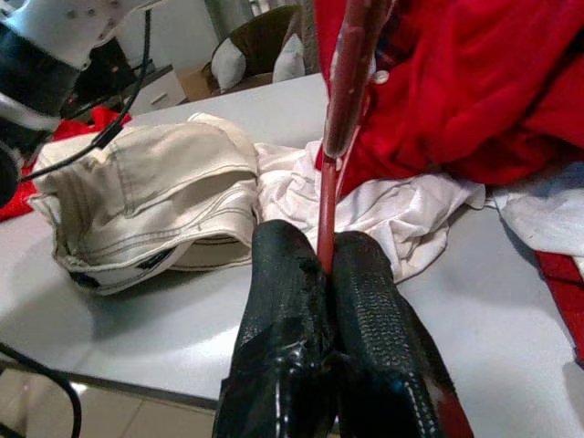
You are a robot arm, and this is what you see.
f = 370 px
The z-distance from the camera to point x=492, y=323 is 0.208 m.
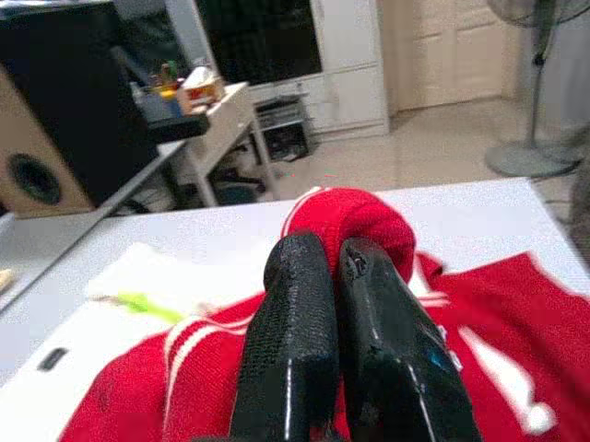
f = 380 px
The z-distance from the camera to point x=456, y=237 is 0.424 m.
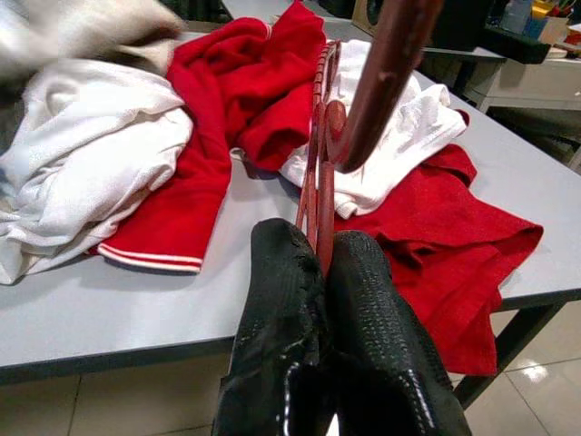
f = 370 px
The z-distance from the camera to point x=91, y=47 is 0.259 m.
